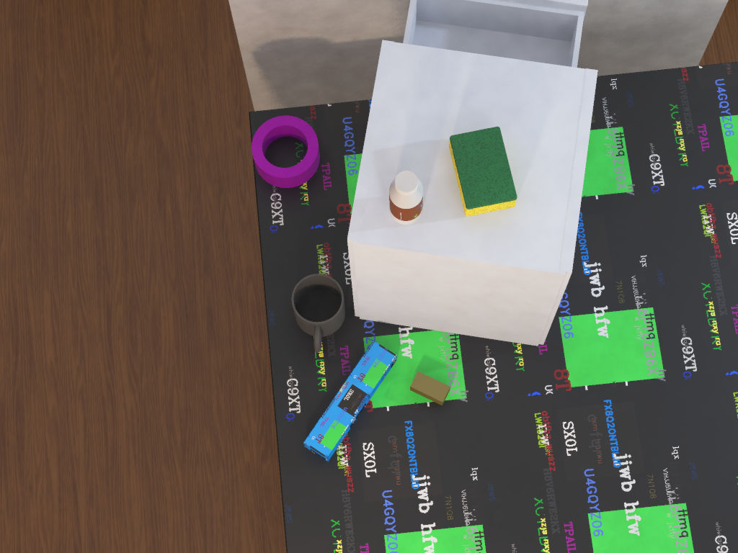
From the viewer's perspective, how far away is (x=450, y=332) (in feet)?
7.65

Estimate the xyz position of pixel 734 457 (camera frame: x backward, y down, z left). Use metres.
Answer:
(-2.265, 0.286, -0.575)

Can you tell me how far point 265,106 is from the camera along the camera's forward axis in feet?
9.20

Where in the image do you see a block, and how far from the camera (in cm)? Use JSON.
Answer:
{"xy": [429, 388], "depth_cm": 228.0}

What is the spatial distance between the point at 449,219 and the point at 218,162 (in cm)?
142.9

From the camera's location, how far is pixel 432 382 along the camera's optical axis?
2283 mm

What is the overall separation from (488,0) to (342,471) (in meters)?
0.76

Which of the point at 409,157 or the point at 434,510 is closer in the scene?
the point at 409,157

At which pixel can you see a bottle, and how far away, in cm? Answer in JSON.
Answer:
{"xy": [406, 198], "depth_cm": 188.8}

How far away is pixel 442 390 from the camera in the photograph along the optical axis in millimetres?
2279

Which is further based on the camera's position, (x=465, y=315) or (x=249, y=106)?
(x=249, y=106)

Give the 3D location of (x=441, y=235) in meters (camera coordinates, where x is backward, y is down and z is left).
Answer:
(-1.965, -0.056, -0.099)

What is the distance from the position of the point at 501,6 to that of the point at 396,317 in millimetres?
518

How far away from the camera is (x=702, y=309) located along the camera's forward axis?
2.34m

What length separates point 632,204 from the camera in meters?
2.39

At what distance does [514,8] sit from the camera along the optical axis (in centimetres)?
211.0

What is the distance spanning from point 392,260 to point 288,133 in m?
0.50

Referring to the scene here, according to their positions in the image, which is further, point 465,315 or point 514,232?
point 465,315

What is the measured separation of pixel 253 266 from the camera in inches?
127.42
